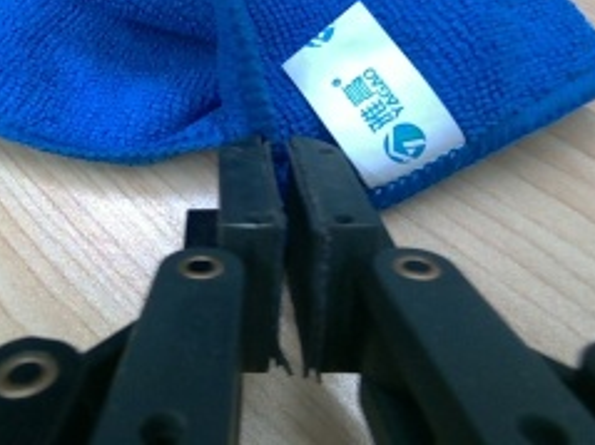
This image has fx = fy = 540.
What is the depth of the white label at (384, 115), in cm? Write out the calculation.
Real span ~ 3.4 cm
Edges: (323, 29), (420, 165)
Span in the image = sqrt((420 - 323)**2 + (165 - 29)**2) = 167 px
Distance from the camera = focal length * real span / span in the image = 540 * 3.4 / 167 = 11.0 cm
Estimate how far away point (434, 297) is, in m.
0.061
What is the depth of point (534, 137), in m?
0.123
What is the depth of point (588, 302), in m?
0.104
